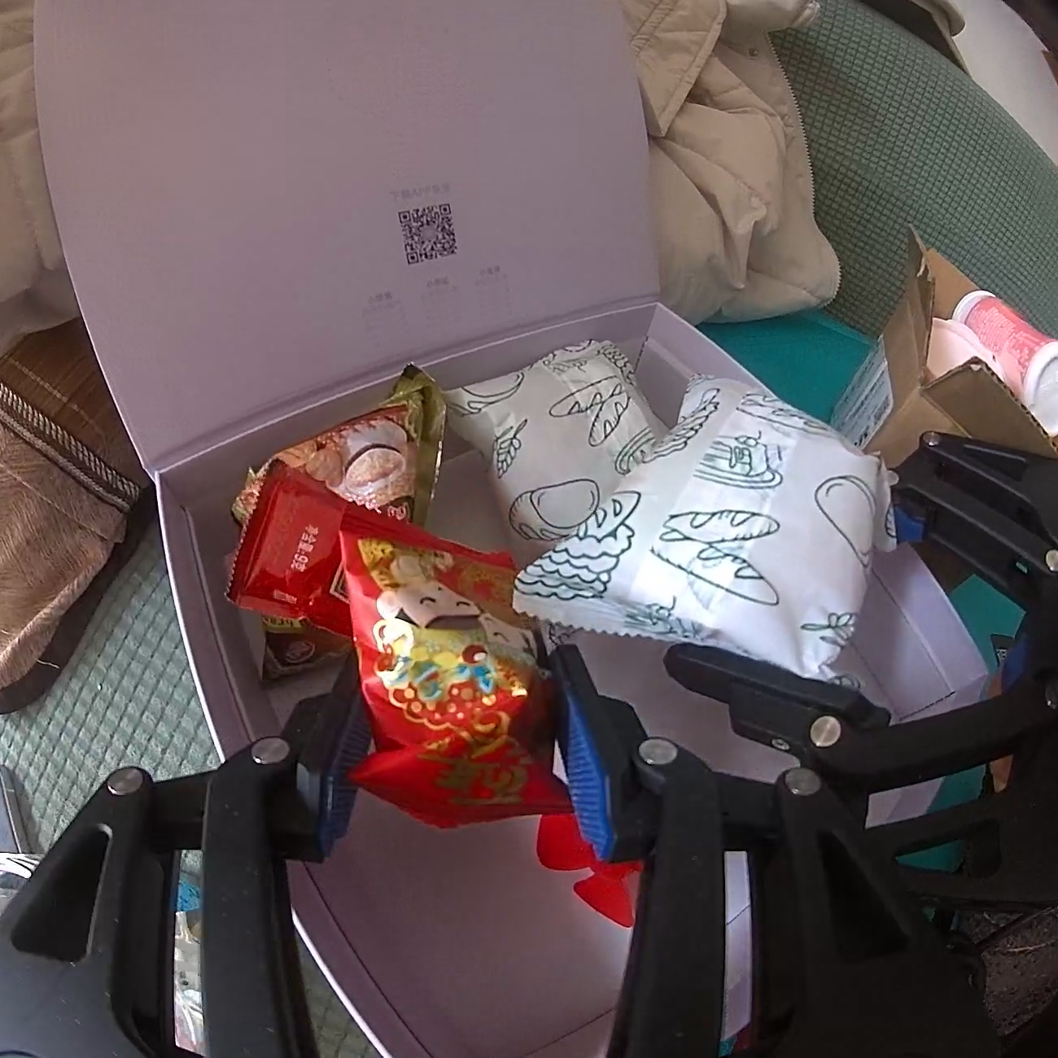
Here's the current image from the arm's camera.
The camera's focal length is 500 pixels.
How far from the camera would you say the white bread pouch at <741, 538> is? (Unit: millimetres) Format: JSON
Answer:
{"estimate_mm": 93}
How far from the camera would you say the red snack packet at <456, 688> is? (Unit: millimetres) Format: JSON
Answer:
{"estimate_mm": 91}
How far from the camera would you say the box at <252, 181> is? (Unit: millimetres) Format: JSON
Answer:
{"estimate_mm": 111}
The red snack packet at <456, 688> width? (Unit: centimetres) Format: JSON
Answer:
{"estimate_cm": 3.7}
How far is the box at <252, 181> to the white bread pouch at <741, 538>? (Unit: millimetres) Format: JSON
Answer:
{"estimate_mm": 158}
